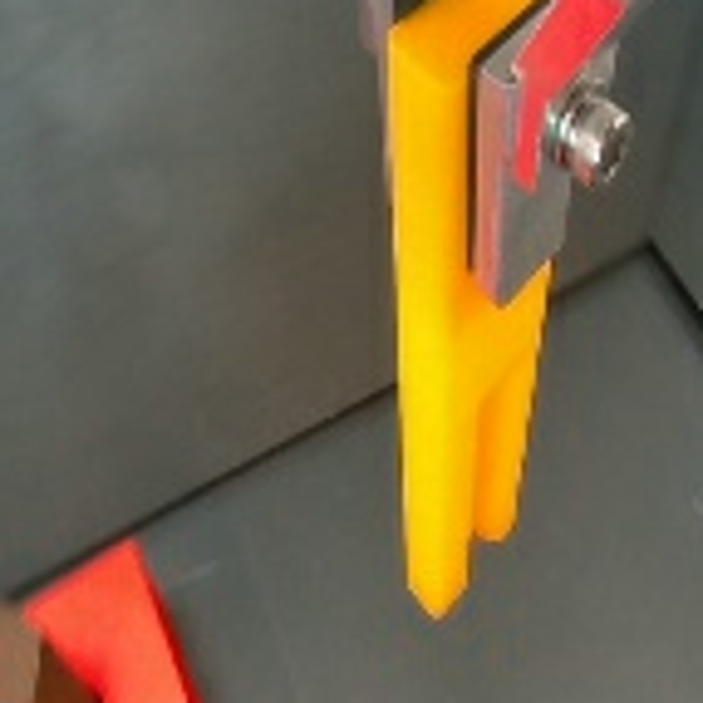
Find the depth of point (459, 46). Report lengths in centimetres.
approximately 12.5cm
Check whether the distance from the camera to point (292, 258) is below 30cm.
no
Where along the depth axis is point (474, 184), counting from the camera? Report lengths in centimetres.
approximately 13.7cm
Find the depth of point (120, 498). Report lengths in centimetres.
approximately 36.0cm
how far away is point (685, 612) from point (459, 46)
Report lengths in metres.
approximately 0.276m
